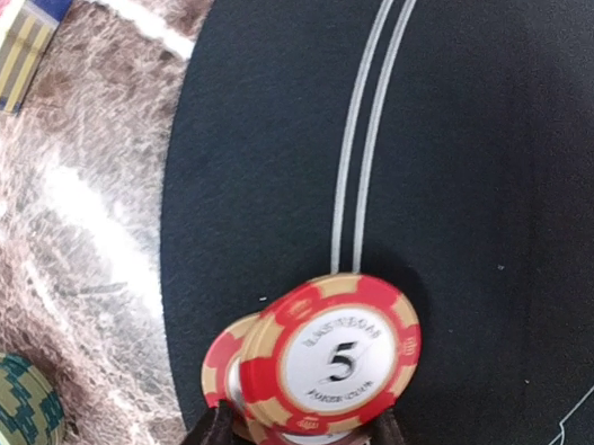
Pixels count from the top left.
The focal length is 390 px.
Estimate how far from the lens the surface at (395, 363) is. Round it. 0.08 m
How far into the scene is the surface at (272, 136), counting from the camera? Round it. 0.09 m
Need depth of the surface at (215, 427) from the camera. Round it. 0.08 m
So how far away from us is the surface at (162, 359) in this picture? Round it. 0.10 m
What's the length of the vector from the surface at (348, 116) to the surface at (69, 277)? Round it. 0.09 m
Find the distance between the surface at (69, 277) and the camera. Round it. 0.10 m
